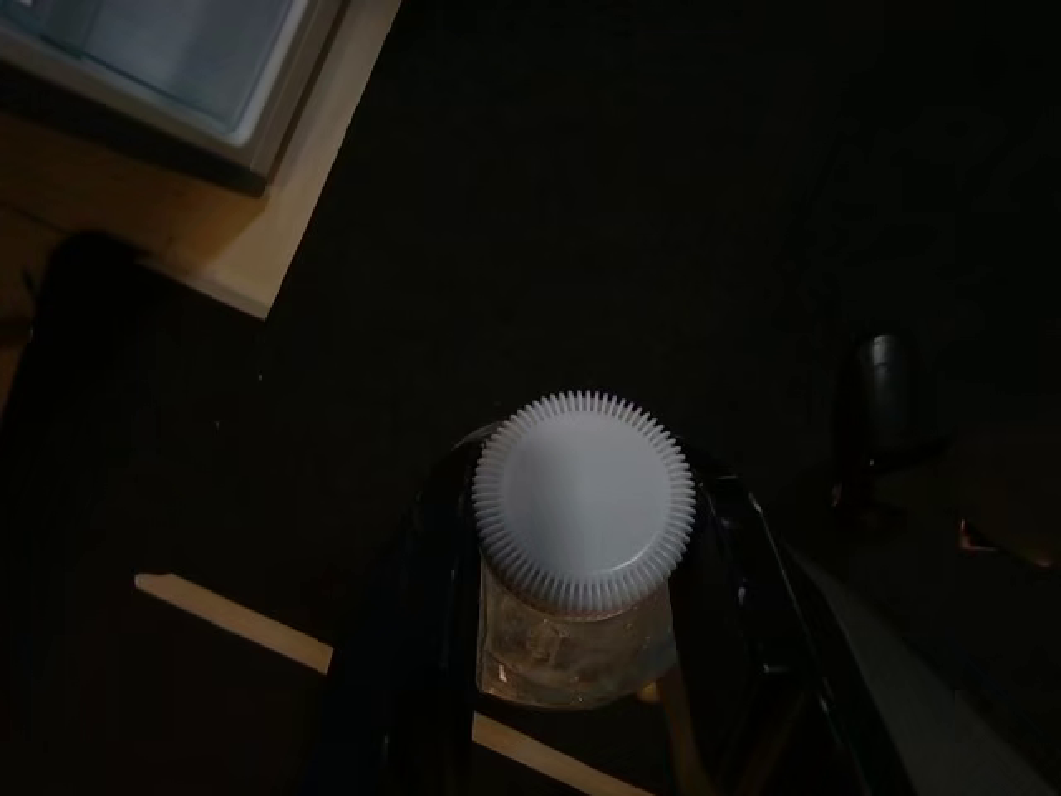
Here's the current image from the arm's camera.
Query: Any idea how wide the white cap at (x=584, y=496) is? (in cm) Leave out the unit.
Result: 2.7
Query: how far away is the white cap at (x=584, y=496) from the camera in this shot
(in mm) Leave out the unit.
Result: 80
